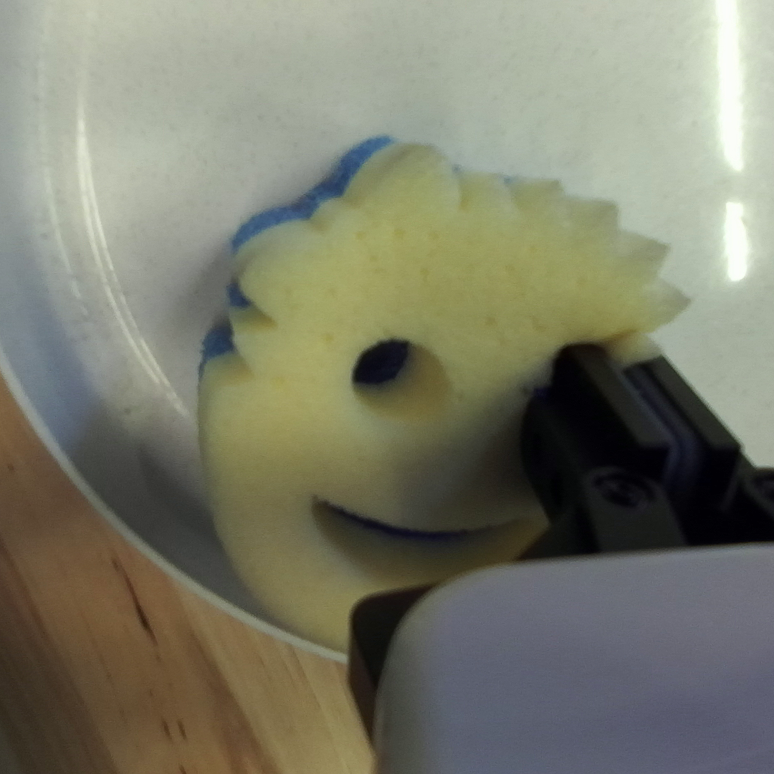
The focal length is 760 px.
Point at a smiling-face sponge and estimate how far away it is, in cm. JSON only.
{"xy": [428, 272], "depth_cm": 13.8}
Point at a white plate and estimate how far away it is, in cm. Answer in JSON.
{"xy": [772, 122], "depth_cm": 16.7}
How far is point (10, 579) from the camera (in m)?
0.198
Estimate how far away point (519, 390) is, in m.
0.148
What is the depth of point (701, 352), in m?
0.186
